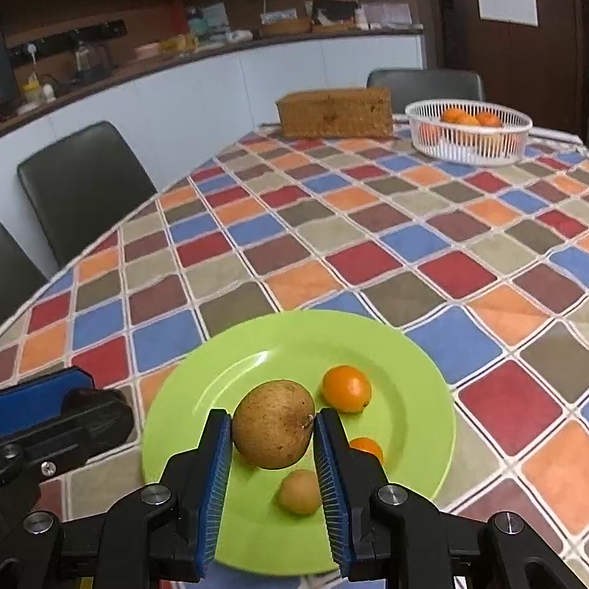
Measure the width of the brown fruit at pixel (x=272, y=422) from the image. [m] Approximately 0.024 meters.
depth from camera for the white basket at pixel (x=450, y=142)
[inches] Approximately 24.7 inches.
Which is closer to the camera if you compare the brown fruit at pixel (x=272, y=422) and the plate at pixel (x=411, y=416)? The brown fruit.
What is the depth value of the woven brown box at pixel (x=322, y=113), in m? Approximately 0.786 meters.
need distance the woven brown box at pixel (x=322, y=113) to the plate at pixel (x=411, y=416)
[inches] Approximately 29.1 inches.
